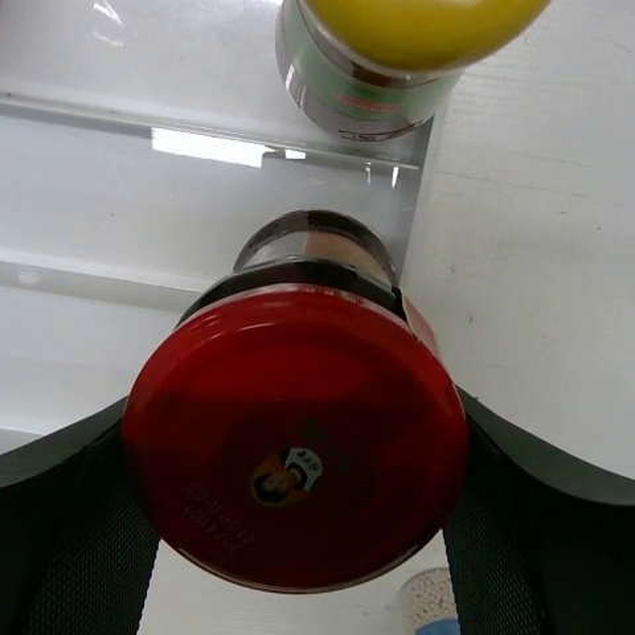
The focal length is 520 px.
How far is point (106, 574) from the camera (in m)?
0.097
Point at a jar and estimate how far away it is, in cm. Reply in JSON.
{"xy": [294, 426], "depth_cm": 9.6}
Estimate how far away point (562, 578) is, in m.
0.064
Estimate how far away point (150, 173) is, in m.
0.245
